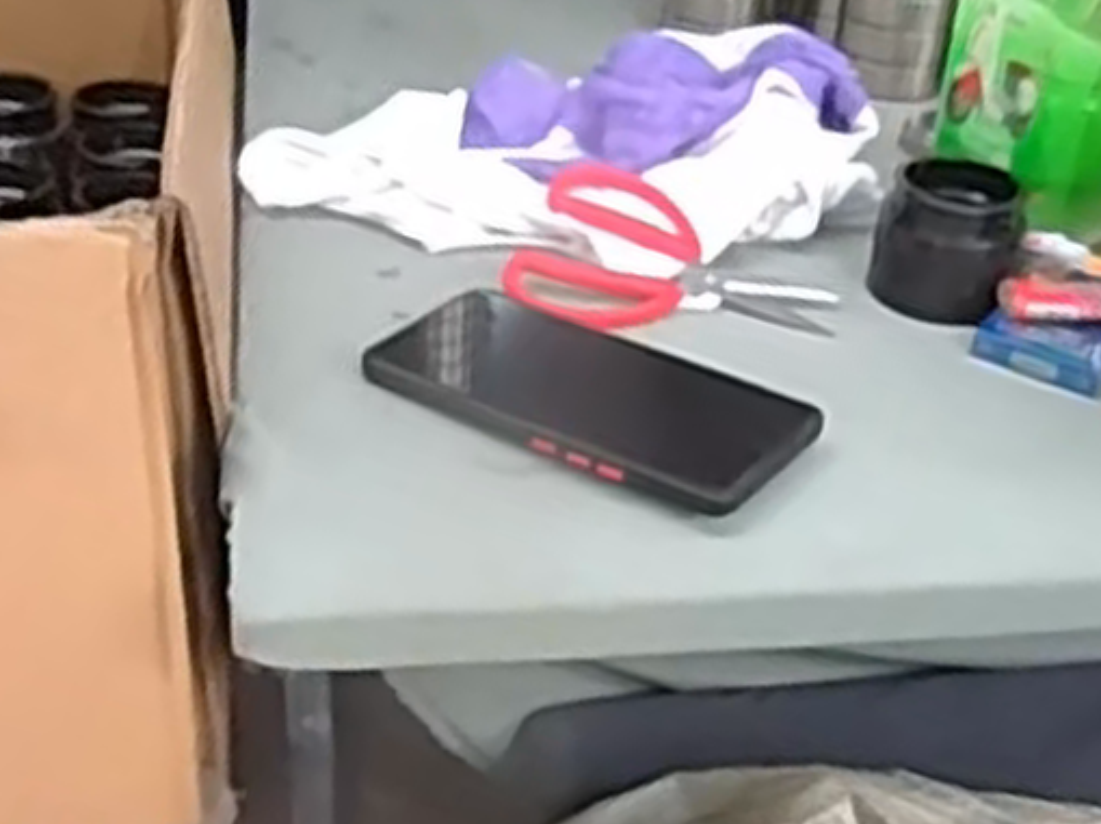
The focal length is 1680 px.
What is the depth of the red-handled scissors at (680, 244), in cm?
69.9
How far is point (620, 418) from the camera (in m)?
0.610
